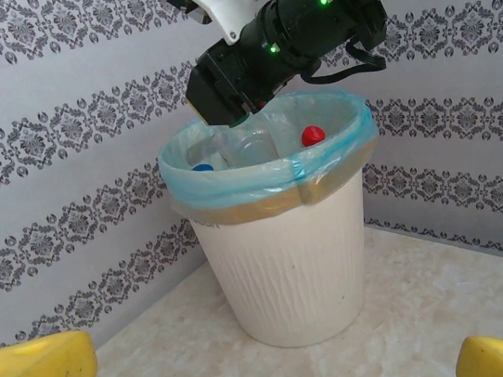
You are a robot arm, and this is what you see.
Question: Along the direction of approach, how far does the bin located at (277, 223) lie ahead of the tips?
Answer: Approx. 11.4 in.

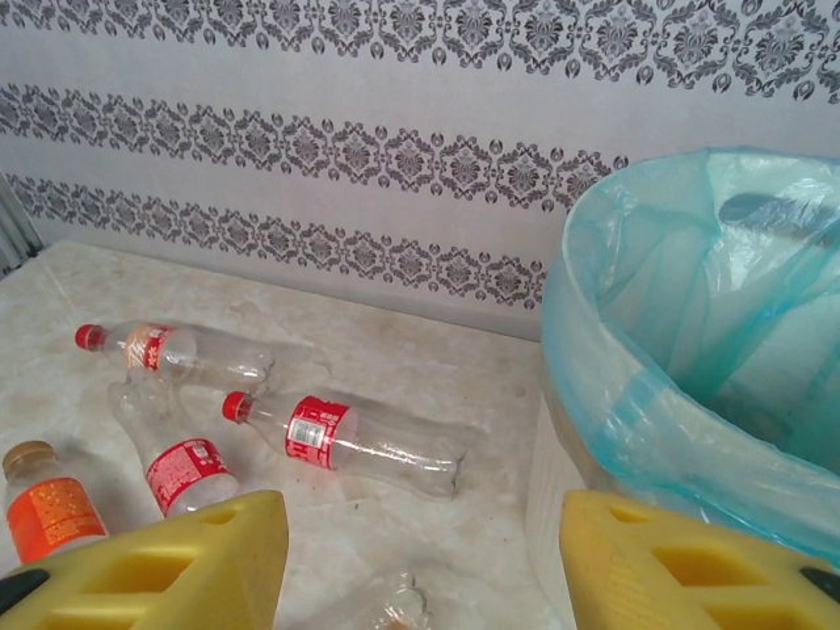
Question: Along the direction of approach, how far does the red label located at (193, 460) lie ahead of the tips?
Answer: Approx. 11.1 in.

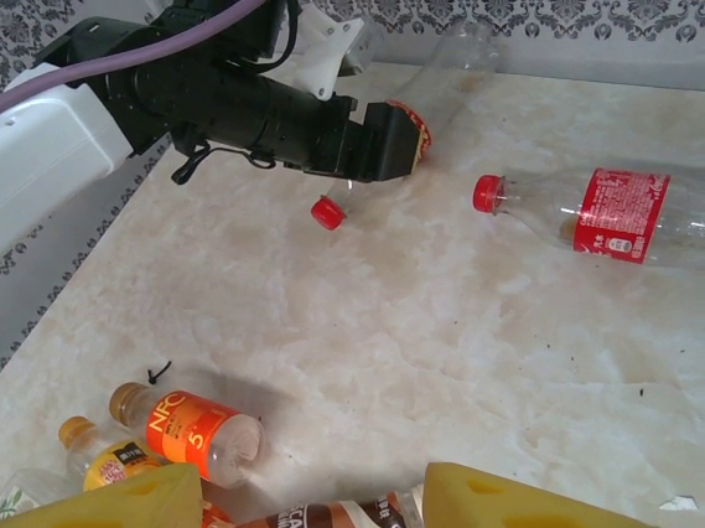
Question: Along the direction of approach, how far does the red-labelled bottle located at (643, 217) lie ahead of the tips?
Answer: Approx. 9.4 in.

